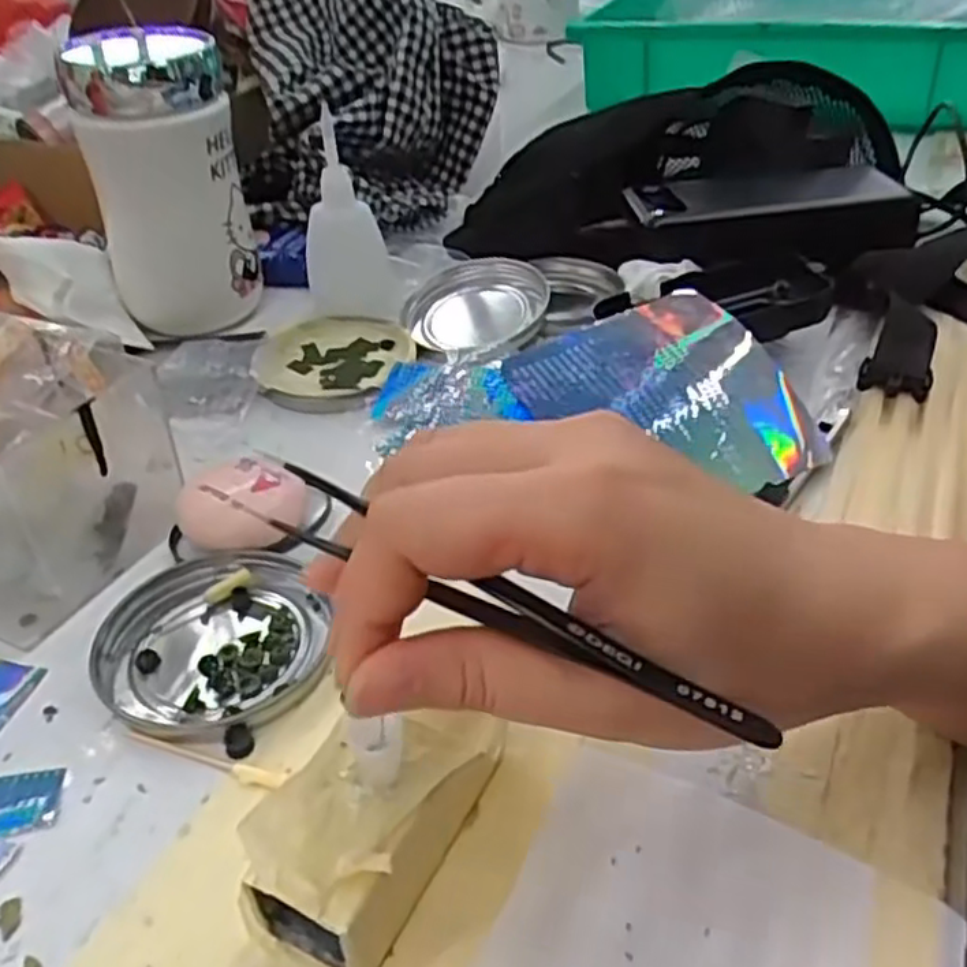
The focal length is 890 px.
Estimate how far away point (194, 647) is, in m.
0.300
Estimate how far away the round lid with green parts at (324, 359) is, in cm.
45.1
